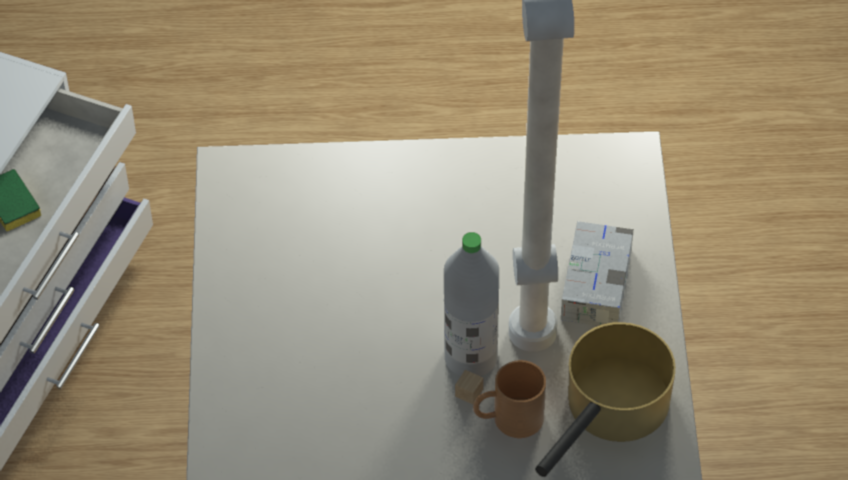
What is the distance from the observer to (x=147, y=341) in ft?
16.006

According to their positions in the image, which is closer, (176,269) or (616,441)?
(616,441)

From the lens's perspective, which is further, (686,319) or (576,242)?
(686,319)

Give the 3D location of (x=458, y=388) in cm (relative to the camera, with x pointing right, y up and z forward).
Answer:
(5.6, -23.9, 387.1)

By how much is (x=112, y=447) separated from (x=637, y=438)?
130.5 centimetres

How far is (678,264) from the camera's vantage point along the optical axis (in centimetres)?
498.4

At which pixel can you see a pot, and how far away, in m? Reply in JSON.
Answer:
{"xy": [615, 387], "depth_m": 3.897}

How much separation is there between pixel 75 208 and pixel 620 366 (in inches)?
46.57

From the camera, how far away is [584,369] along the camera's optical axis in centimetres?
392.0

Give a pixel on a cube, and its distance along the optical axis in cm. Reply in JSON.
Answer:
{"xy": [469, 387], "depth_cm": 386.4}

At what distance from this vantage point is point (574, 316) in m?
3.970

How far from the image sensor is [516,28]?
17.715ft

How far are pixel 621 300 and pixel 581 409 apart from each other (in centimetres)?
23.1

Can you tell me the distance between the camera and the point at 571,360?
12.582 ft

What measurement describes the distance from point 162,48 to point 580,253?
1678 millimetres

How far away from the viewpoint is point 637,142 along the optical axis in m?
4.222

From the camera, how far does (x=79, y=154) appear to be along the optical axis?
4.666 meters

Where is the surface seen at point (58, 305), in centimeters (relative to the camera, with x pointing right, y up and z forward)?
(-70.4, -12.6, 462.6)
